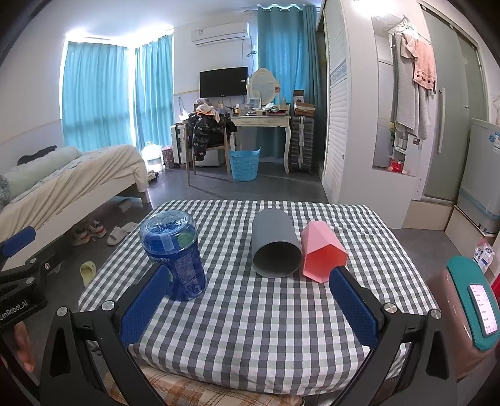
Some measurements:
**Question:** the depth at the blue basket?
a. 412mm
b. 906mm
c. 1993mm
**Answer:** c

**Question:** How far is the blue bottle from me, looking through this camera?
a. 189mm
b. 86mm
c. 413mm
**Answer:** a

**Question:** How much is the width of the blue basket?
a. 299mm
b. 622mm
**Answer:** a

